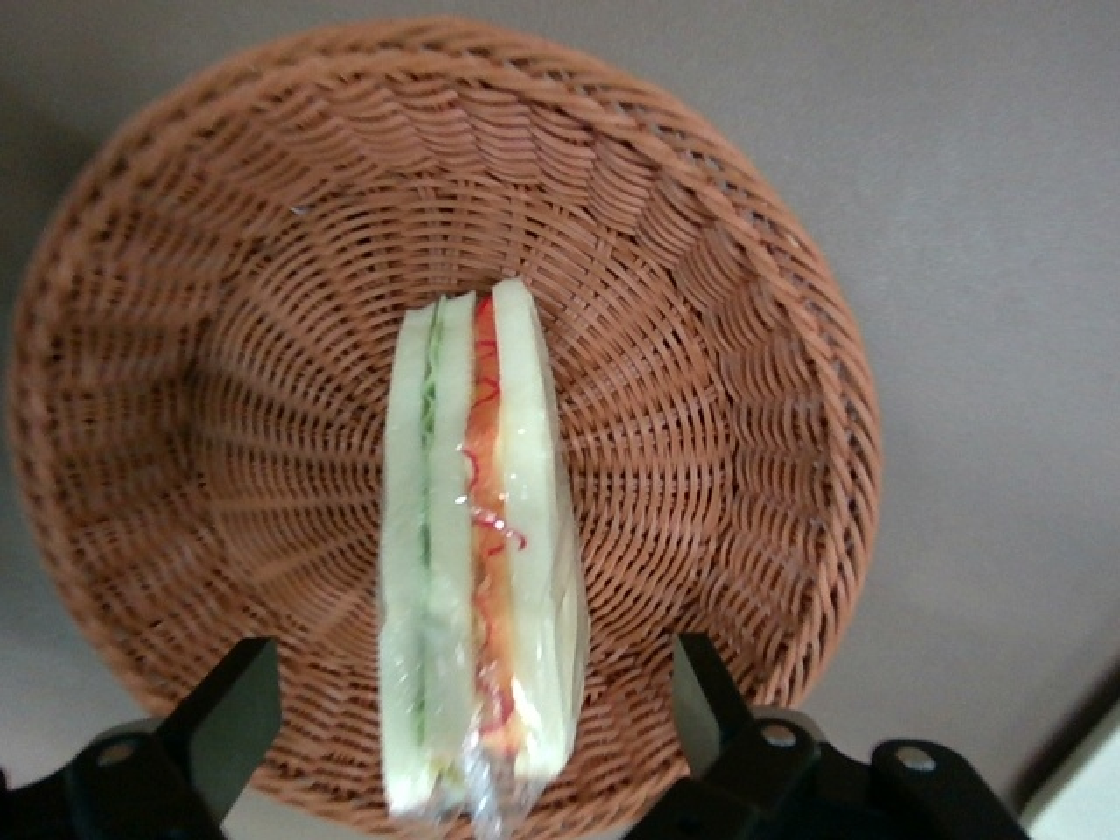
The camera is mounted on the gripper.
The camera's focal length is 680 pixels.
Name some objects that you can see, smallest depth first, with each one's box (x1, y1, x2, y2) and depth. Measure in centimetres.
1. wrapped sandwich: [380, 280, 588, 836], 17.1 cm
2. brown wicker basket: [10, 19, 878, 838], 25.9 cm

